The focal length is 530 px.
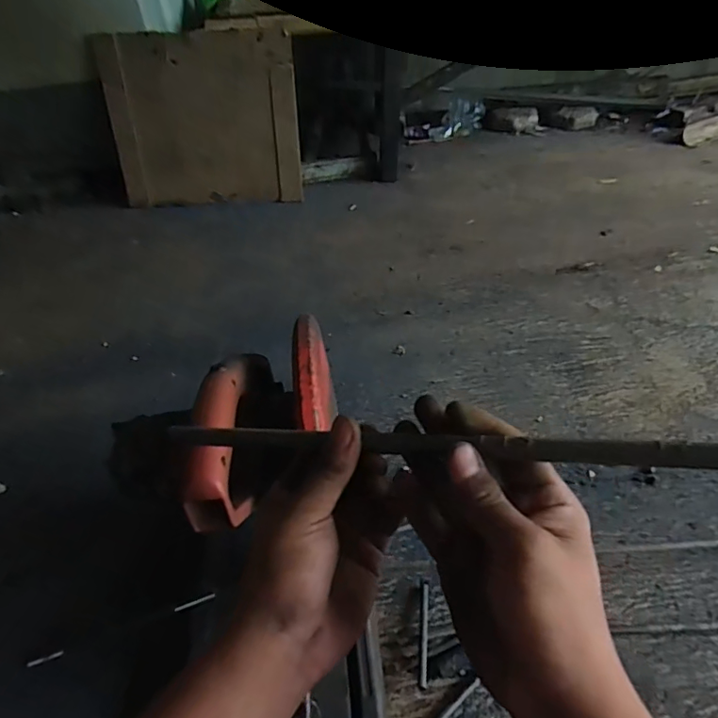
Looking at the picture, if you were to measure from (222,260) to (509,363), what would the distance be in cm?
82.4

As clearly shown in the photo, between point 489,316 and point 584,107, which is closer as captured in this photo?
point 489,316

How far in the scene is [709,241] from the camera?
1.513 m

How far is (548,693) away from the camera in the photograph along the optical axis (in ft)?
0.703

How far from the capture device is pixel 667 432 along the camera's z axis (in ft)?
3.364

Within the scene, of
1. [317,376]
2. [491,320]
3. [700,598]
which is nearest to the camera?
[317,376]

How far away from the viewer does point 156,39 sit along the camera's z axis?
5.220 feet

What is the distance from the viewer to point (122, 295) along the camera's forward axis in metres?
1.335

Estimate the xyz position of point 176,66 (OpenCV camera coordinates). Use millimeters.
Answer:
(-557, -893, 1611)

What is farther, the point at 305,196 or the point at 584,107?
the point at 584,107

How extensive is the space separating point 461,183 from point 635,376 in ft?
3.442

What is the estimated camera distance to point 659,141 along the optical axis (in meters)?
2.124

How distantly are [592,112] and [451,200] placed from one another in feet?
3.126

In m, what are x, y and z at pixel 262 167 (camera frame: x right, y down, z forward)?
(-0.329, -0.654, 1.800)

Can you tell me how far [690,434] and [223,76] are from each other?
5.304ft

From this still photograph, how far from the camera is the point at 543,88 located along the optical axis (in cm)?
230.9

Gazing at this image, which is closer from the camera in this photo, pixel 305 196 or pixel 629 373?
pixel 629 373

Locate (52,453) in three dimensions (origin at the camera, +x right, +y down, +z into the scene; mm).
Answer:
(-658, 203, 1132)

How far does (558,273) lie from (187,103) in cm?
126.6

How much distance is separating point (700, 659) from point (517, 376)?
1.935 ft

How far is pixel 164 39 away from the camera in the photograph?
1594 mm

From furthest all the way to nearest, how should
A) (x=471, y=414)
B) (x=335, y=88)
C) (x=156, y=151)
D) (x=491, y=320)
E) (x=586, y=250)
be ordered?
(x=335, y=88) > (x=156, y=151) > (x=586, y=250) > (x=491, y=320) > (x=471, y=414)

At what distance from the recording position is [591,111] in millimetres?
2256
